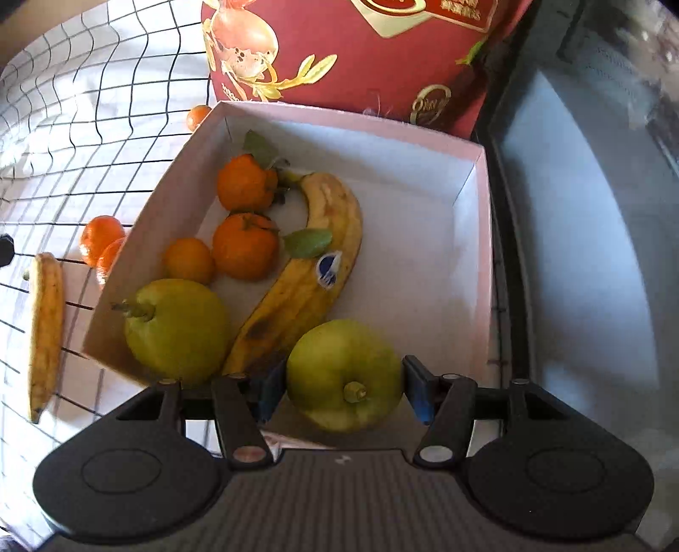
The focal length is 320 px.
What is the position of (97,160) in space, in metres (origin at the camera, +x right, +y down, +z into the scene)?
(-0.280, -0.143, 0.257)

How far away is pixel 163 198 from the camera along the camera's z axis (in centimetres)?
16.4

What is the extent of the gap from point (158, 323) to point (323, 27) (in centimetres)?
19.4

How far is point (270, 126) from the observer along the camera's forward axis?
20.1 cm

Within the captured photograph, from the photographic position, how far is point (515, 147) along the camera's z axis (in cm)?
19.8

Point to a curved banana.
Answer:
[311,274]

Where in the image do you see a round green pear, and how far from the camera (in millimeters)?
(344, 374), 113 millimeters

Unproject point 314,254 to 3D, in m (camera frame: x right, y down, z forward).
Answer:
(-0.016, -0.018, 0.178)

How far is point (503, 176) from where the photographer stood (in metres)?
0.216

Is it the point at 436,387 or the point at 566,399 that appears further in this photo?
the point at 566,399

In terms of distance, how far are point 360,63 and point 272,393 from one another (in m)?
0.192

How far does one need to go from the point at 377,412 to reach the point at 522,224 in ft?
0.530

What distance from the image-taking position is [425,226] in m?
0.228

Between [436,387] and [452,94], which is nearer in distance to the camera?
[436,387]

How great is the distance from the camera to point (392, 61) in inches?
6.21

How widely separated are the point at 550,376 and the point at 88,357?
0.243 m

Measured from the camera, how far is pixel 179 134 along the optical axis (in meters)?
0.268

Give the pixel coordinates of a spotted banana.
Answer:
(45, 331)

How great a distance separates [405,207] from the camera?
232mm

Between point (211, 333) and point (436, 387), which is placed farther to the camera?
point (211, 333)

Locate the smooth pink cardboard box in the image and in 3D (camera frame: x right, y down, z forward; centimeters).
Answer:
(475, 221), at (8.0, -3.9, 17.6)
